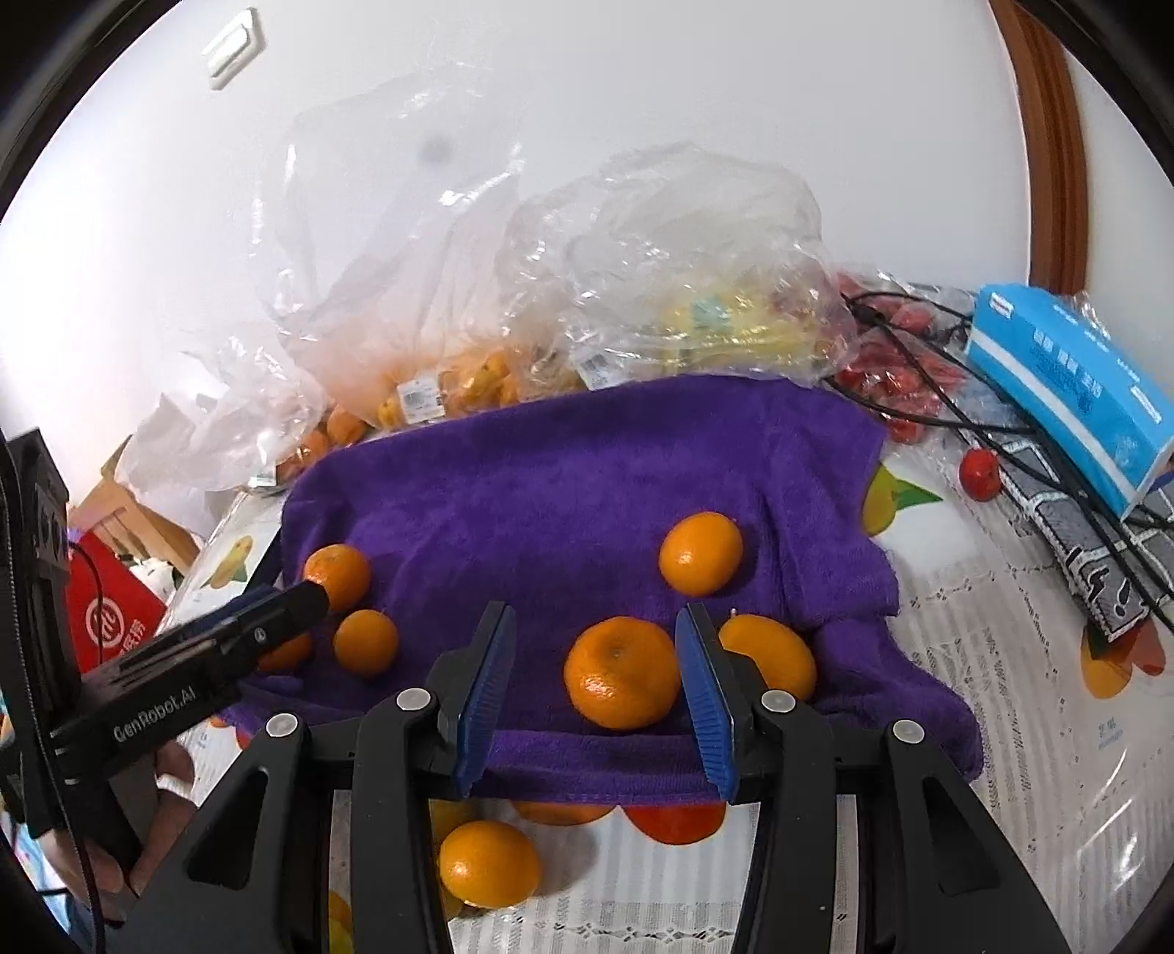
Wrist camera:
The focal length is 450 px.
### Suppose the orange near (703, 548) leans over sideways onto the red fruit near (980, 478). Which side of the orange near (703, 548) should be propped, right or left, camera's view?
Right

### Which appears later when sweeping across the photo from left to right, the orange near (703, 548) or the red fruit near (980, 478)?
The red fruit

